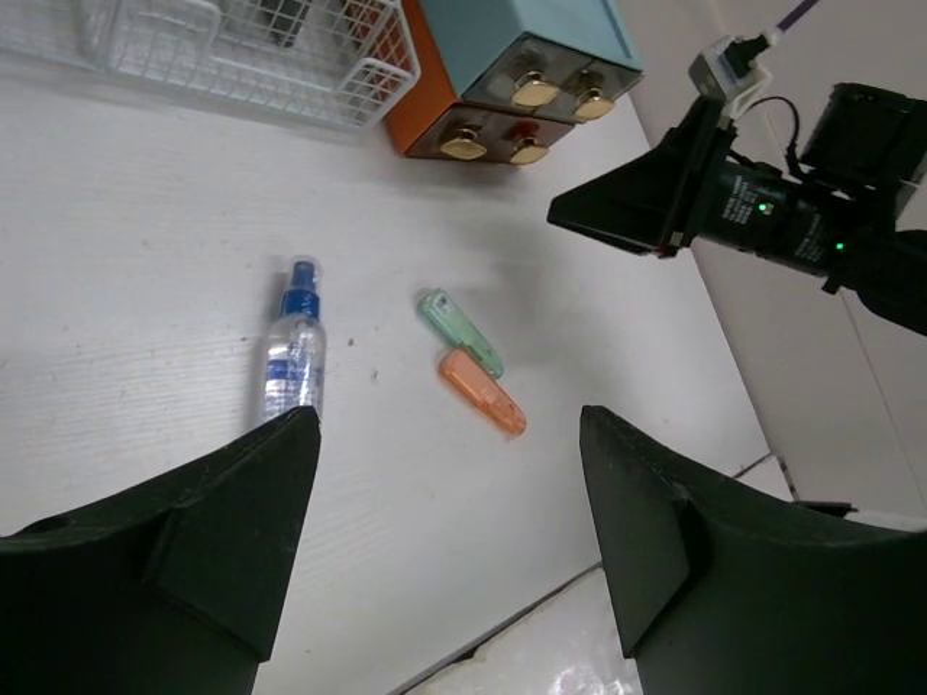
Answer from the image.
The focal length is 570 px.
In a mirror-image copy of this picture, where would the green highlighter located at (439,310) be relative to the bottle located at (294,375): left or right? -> Left
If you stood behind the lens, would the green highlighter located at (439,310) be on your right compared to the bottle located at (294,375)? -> Yes
